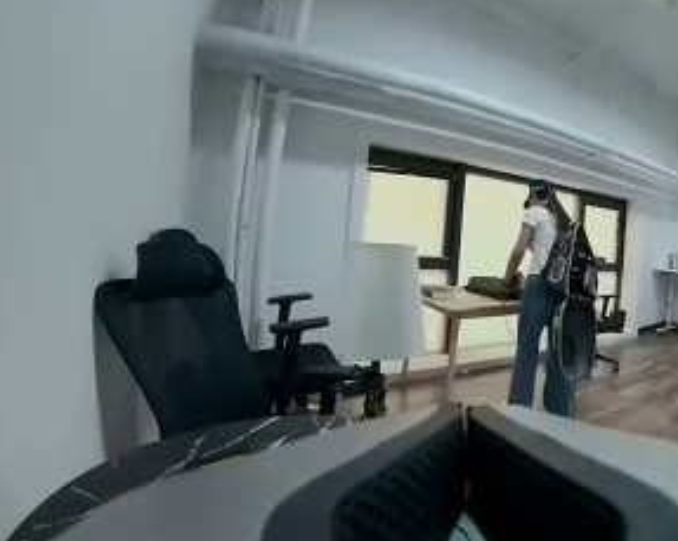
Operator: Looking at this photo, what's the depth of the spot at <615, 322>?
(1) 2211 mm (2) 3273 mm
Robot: 2
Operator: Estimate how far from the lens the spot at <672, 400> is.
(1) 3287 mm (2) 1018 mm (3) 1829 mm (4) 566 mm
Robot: 3
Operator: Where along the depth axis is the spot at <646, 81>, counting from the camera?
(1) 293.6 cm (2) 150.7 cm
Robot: 1
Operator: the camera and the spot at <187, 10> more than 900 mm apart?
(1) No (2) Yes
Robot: 2
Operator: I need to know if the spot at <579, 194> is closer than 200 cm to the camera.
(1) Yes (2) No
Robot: 2
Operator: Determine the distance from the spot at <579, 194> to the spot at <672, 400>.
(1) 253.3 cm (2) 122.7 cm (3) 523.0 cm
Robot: 1
